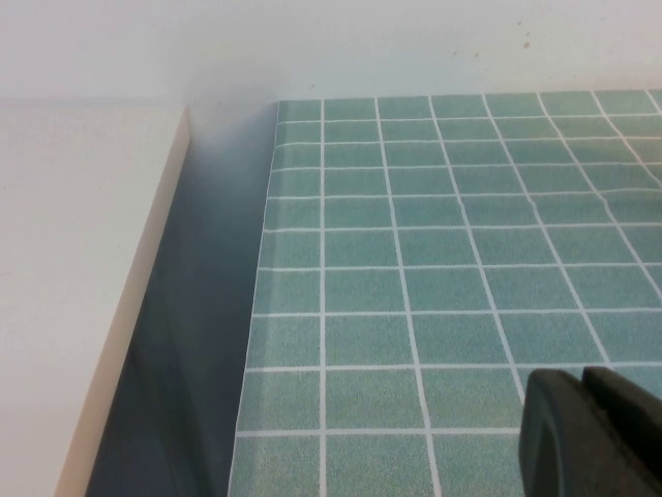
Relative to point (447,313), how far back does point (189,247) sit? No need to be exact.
0.35m.
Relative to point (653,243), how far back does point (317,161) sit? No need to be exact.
0.10m.
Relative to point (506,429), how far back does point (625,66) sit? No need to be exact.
0.29m.
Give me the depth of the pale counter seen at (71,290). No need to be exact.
0.40m.
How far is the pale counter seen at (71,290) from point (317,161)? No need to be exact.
0.22m.
